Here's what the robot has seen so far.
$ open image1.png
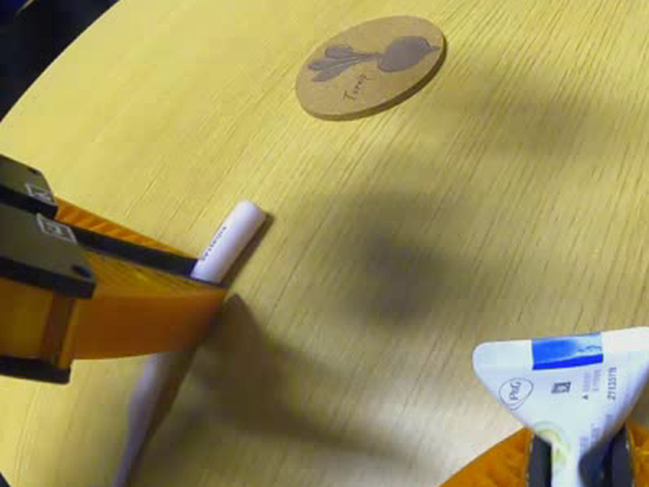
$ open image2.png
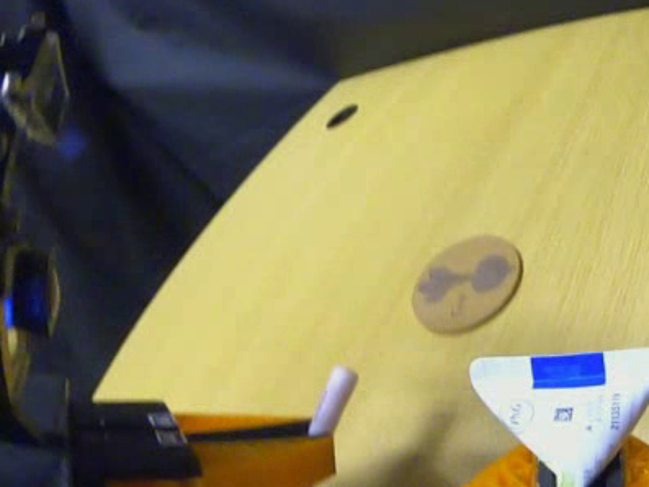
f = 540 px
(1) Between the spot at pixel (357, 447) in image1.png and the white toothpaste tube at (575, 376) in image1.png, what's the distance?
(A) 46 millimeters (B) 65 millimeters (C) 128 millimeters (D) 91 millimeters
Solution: D
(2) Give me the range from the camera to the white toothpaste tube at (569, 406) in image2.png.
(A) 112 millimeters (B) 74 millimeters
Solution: A
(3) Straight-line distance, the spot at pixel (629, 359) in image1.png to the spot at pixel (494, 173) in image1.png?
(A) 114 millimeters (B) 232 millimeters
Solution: A
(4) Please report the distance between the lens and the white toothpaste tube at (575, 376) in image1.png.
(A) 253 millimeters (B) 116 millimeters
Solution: B
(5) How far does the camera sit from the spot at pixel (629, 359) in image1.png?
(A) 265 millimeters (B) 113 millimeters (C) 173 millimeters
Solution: B
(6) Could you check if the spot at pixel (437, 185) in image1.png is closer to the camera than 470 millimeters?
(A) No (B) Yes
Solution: B
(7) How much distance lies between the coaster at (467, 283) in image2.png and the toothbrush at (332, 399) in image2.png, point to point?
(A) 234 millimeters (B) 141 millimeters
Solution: B
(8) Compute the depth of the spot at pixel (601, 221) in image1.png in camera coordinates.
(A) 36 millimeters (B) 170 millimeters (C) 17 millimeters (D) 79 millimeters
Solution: B
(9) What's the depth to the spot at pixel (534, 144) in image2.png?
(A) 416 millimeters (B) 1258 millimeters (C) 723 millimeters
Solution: A
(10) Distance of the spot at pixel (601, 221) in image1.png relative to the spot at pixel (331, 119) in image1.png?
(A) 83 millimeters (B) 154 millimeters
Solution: B
